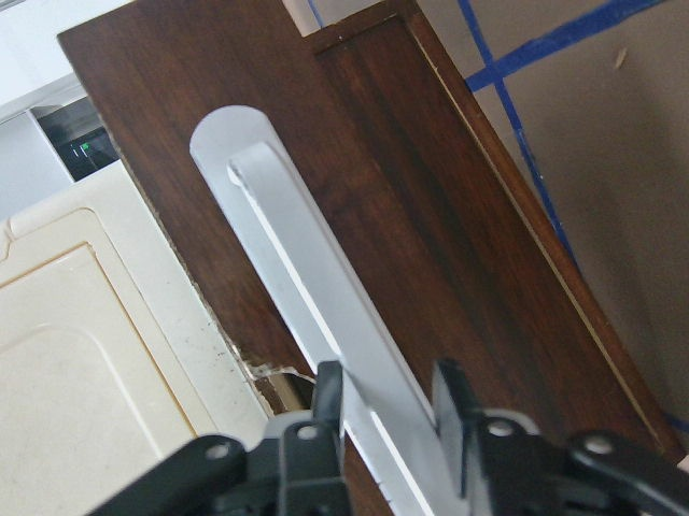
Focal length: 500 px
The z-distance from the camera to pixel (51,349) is 27.7 cm.
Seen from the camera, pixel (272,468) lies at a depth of 10.5 cm.
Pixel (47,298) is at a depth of 27.9 cm.
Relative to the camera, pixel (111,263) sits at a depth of 28.6 cm.
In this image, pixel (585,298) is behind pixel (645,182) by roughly 8.0 cm.
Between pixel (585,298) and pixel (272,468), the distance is 26.1 cm.
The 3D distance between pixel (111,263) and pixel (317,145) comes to 16.6 cm.
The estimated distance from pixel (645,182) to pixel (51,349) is 31.6 cm.
